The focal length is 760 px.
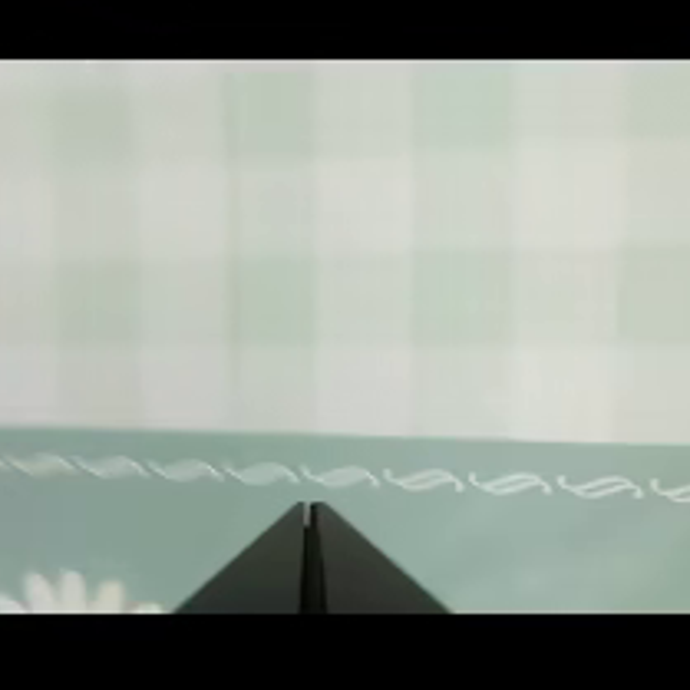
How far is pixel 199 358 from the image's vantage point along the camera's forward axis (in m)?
0.344

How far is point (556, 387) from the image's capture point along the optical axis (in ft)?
1.051

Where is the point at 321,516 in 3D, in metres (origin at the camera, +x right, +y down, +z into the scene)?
(-0.006, 0.042, 0.182)

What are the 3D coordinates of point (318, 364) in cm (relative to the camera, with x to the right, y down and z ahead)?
(-1.2, 0.9, 33.6)

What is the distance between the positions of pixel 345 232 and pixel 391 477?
0.109 metres

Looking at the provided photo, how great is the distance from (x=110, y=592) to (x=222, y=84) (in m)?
0.248

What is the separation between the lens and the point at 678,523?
12.54 inches

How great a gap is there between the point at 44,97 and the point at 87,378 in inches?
5.16

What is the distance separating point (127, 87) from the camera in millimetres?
342

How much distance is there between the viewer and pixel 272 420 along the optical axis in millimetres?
341

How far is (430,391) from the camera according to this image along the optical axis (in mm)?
329

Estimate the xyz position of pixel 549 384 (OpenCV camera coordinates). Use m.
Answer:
(0.085, 0.017, 0.321)

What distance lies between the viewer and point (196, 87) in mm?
337

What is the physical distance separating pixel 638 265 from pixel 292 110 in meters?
0.158

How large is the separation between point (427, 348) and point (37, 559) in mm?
223

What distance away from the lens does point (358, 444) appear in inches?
13.25

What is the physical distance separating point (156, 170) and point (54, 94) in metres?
0.061

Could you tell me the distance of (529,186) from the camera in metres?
0.316
